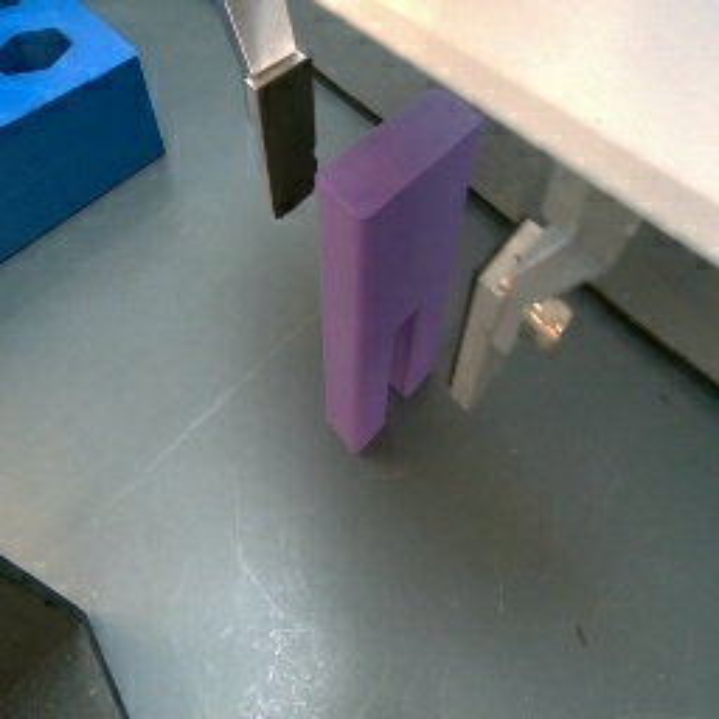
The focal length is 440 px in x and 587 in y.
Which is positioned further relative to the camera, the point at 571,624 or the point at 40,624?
the point at 571,624

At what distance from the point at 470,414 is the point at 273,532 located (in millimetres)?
96

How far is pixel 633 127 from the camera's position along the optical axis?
6.0cm

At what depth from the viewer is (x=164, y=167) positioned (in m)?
0.28

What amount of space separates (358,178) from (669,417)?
0.18m

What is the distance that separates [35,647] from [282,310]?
0.469 ft

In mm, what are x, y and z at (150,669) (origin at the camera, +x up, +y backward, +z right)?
(-83, -155, -72)

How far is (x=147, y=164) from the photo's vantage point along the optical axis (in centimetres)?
28.5

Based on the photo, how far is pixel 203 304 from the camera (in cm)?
23.2

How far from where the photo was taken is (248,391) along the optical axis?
0.21 metres

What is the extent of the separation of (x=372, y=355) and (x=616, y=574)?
118 millimetres

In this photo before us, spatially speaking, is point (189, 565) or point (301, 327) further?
point (301, 327)

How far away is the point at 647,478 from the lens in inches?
7.47

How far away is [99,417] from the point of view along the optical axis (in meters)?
0.20

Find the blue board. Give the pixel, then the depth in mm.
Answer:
(57, 144), 240 mm

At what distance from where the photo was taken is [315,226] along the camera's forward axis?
0.854 feet

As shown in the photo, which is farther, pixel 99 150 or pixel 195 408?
pixel 99 150

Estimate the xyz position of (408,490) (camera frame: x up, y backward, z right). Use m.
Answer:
(-0.042, -0.187, 0.024)
